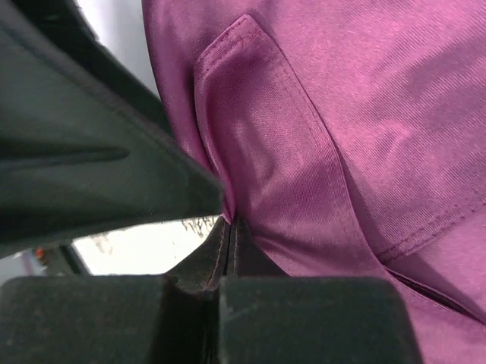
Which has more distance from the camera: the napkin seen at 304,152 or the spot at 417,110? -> The napkin seen at 304,152 is more distant.
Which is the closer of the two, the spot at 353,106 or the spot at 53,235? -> The spot at 53,235 is closer.
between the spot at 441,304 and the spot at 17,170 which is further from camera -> That would be the spot at 441,304.
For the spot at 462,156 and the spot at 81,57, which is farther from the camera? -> the spot at 81,57
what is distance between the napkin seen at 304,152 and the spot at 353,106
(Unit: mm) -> Roughly 26 millimetres.
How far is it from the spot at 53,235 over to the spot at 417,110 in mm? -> About 121 millimetres, straight-line.
